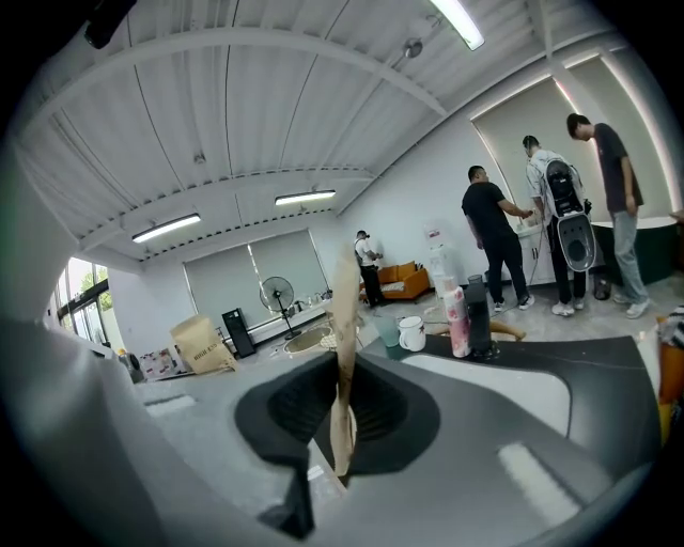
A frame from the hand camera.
d(the cup at pixel <387, 330>, the bottle at pixel <459, 317>) (meters) = 0.27
camera range to the bottle at pixel <459, 317> (meters) = 0.35
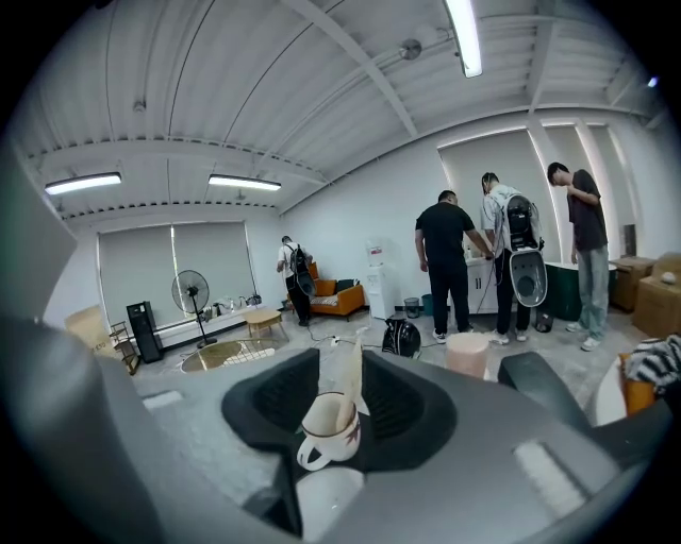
d(the spot at <341, 250>, the spot at <466, 172>) (meters) = 2.66
camera range to the spot at <466, 172> (meters) = 1.82
